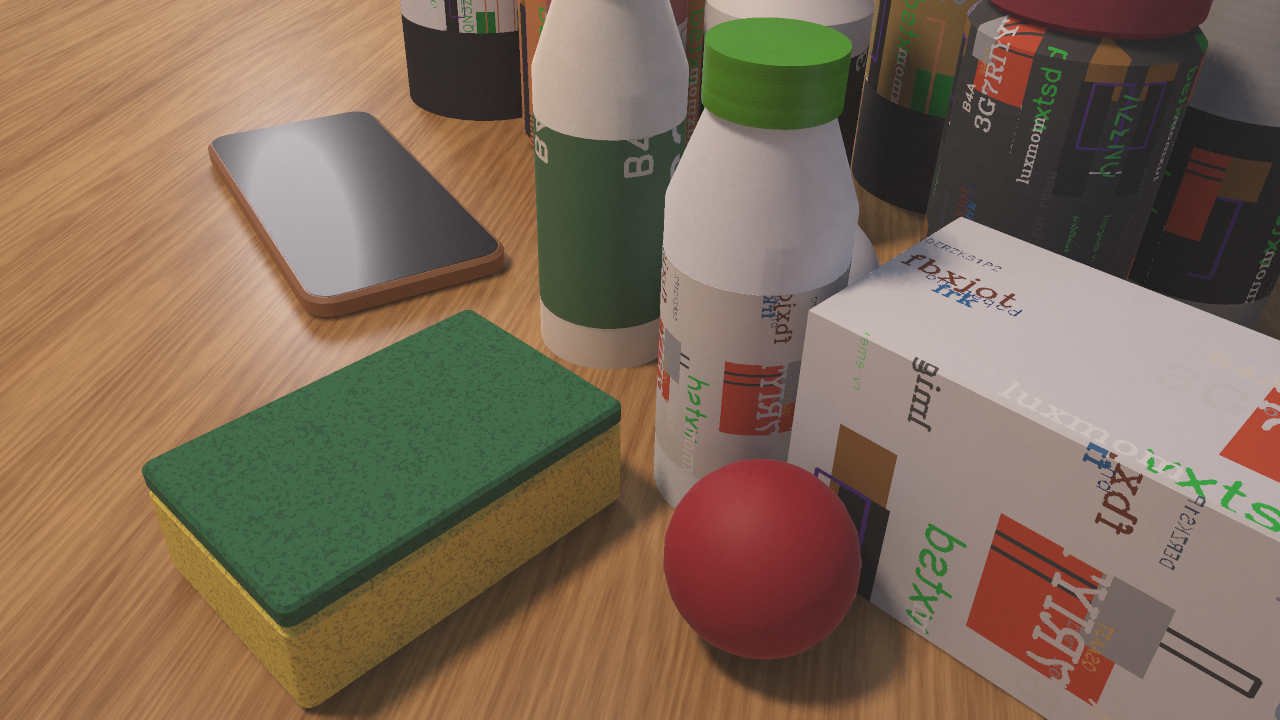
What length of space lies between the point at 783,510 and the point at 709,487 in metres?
0.018

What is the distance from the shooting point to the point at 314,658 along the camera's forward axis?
208mm

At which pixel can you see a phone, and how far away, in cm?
[352,213], 37.8 cm

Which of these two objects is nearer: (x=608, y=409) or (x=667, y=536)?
(x=667, y=536)

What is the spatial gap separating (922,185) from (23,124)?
386 mm

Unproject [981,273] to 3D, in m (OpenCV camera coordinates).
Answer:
(0.077, -0.019, 0.232)

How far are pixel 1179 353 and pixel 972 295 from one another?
42 millimetres

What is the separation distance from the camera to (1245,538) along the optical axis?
6.72 inches

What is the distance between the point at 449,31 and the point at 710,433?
276 mm

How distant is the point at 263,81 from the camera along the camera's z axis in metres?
0.504

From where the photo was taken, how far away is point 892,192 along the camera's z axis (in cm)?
41.0

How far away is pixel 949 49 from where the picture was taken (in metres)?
0.370

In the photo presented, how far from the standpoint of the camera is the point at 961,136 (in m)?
0.284

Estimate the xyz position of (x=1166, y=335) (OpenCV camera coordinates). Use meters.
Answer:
(0.109, -0.005, 0.214)

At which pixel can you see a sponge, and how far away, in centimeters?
[384,496], 22.3 centimeters

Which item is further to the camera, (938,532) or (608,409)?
(608,409)

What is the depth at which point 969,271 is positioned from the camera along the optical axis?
9.17 inches

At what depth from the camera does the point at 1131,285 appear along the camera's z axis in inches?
9.04

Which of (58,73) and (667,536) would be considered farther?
(58,73)
